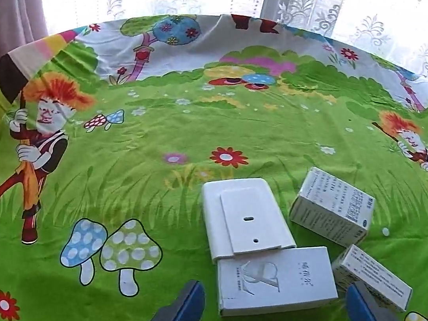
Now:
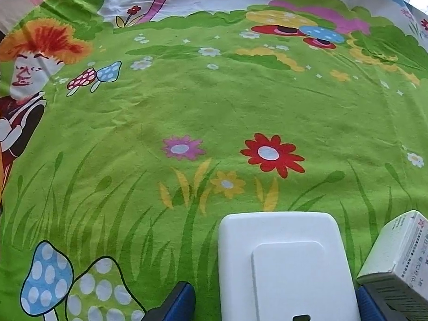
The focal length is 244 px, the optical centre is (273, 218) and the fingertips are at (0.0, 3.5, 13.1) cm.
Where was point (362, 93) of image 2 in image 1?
[286, 116]
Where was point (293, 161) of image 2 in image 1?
[241, 159]
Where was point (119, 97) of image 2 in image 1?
[128, 133]
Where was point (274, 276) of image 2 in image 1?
[232, 203]
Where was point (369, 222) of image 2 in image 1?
[293, 187]
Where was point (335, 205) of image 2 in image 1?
[269, 179]
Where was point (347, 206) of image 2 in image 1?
[277, 179]
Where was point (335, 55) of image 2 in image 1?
[267, 93]
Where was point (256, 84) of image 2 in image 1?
[215, 119]
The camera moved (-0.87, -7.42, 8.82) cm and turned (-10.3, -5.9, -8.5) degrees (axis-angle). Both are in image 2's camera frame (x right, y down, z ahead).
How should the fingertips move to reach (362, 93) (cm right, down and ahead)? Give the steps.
In image 1: (286, 116)
Lens distortion: too large to triangulate
Depth by eye ≈ 19.6 cm
Right of the camera ≈ 8.3 cm
Down from the camera ≈ -11.7 cm
From the fingertips = (right, down, depth) - fingertips = (8.3, -11.7, 19.6) - (0.0, 3.5, 13.1) = (8.3, -15.2, 6.5) cm
Between the fingers? no
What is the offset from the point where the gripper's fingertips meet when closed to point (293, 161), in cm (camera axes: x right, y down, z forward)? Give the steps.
In image 1: (241, 159)
Lens distortion: small
Corrected for the turn = (241, 159) rotated by (10.3, 5.9, 8.5) degrees = (278, 108)
Parallax in y = 108 - 161 = -53 px
Pixels from centre = 108 - 218 = -110 px
Depth = (focal length × move down - pixels from centre × move ahead) / parallax = (244 × (-7.42) - (-110) × 8.82) / (-53) = (-1810.48 - (-970.2)) / (-53) = -840.28 / (-53) = 15.9 cm
Right of the camera = (x - centre x) × depth / focal length = (293 - 273) × 15.9 / 244 = 1.3 cm
Down from the camera = (y - centre y) × depth / focal length = (161 - 218) × 15.9 / 244 = -3.7 cm
From the fingertips = (right, down, depth) - fingertips = (1.3, -3.7, 15.9) - (0.0, 3.5, 13.1) = (1.3, -7.2, 2.8) cm
Between the fingers? no
